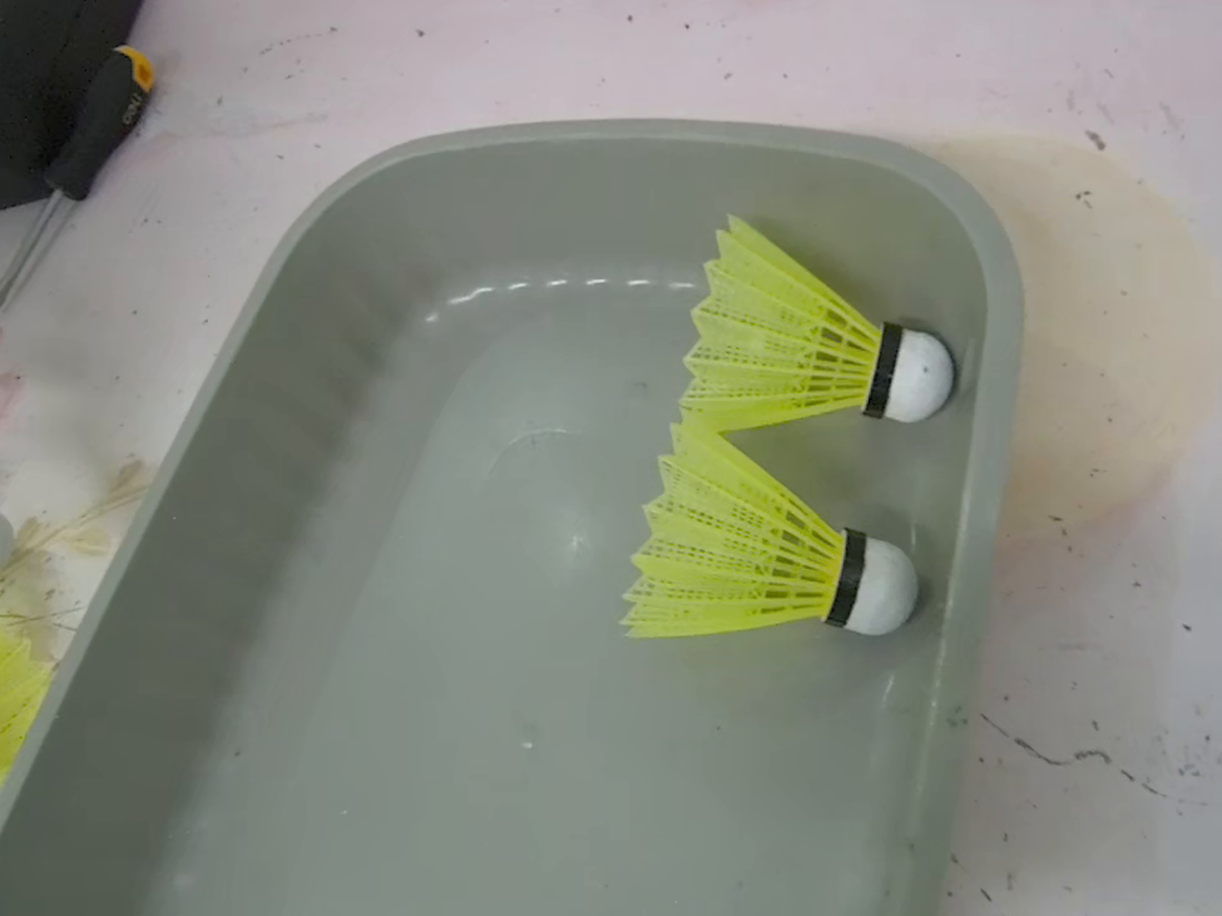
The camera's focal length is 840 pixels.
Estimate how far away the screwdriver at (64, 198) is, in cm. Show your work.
Actual size ~ 14.3 cm
Edge pixels: (15, 294), (140, 52)
Size in the image = sqrt((140 - 15)**2 + (294 - 52)**2) = 272 px
Distance from the camera = focal length * actual size / size in the image = 840 * 14.3 / 272 = 44.2 cm
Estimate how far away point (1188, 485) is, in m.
0.239
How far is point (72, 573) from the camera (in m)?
0.365
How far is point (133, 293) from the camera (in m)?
0.425
